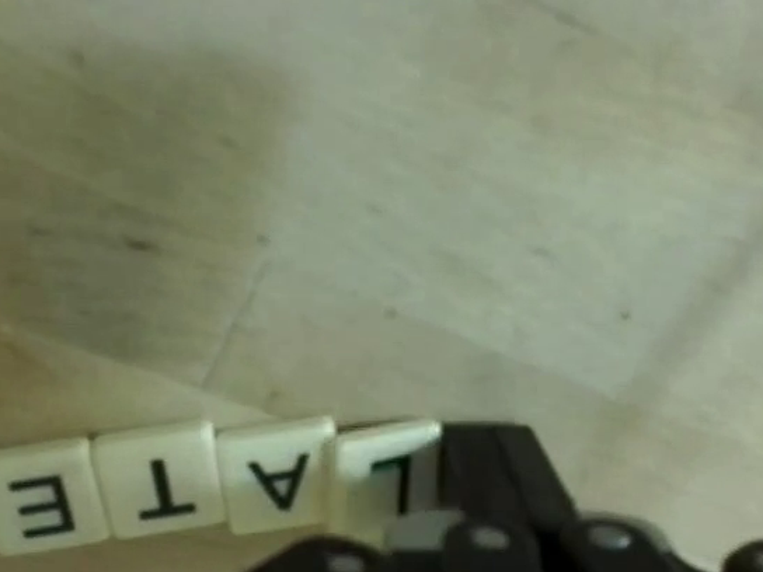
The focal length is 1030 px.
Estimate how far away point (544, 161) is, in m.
0.14
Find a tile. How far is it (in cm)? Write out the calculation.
Position in the image: (274, 459)
Opposite edges: (222, 484), (330, 469)
Apparent size = √((330 - 222)² + (484 - 469)²) = 109 px
Actual size ≈ 1.8 cm
Distance from the camera = focal length × actual size / apparent size = 1030 × 1.8 / 109 = 17.0 cm
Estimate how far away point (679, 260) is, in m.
0.16
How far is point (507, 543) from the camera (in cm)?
12.6
